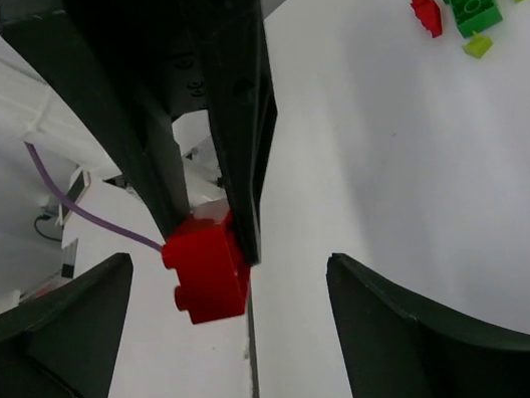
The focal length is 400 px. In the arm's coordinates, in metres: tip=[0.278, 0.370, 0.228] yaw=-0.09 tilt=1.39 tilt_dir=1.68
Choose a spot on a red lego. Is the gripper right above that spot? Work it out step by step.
Red lego: at (426, 8)
Where the gripper would land: (228, 261)
Offset right in the picture ≈ 0.047 m
Offset up in the picture ≈ 0.293 m
Picture right, in the arm's axes = (cos(yaw), sin(yaw)) = (cos(-0.09), sin(-0.09)) = (0.996, -0.090)
Picture up, in the arm's axes = (-sin(yaw), cos(yaw)) = (0.090, 0.996)
Move = offset right · picture right + offset up · picture up = 0.047 · (0.996, -0.090) + 0.293 · (0.090, 0.996) = (0.073, 0.288) m
New position = tip + move = (0.278, 0.370) + (0.073, 0.288) = (0.351, 0.658) m
Distance to move = √(0.073² + 0.288²) = 0.297 m
Lined up (within 0.02 m)? 0.297 ≥ 0.02, so no
